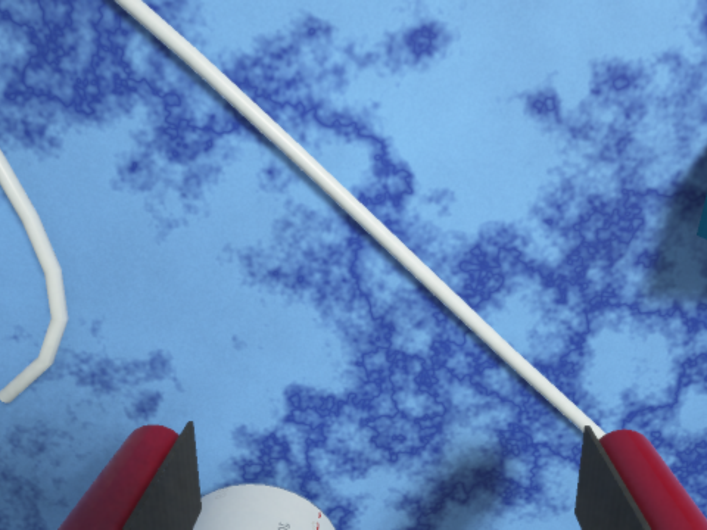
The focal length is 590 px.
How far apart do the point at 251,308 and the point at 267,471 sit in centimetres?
5.3

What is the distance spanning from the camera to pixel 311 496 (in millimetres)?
182

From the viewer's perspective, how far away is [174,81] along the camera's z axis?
149mm

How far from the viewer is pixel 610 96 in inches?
5.70

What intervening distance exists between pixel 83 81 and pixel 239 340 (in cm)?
7.7

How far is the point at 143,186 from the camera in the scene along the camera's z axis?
0.16 meters

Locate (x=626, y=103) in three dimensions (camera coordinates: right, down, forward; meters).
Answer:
(0.069, -0.041, 0.145)

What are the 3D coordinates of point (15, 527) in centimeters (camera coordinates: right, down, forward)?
(-10.5, 8.2, 19.0)

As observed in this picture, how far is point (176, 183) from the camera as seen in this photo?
0.514 ft

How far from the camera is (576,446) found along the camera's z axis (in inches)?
6.81

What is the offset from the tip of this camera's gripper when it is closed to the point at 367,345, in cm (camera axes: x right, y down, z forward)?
(-0.4, -2.3, 3.5)

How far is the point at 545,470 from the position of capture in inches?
6.92

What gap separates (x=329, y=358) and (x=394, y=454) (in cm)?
3.6

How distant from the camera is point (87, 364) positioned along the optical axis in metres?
0.17

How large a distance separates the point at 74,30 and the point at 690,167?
0.517ft

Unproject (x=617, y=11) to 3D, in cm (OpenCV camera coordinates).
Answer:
(6.4, -6.1, 13.9)

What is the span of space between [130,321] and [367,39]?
9.9 centimetres

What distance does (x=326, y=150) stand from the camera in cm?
15.2
